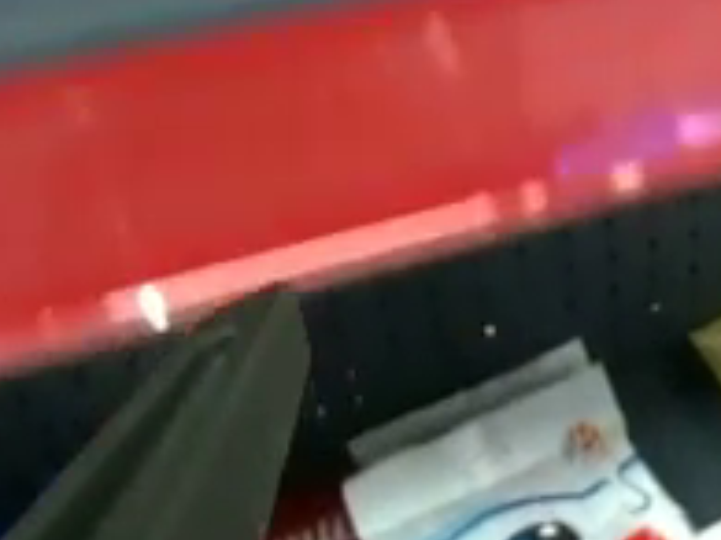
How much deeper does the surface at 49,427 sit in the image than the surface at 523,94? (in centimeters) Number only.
43.5
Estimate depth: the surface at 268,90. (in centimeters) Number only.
19.8
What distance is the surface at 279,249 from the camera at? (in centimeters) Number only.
20.1
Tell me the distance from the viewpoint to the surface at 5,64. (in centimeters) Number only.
20.0
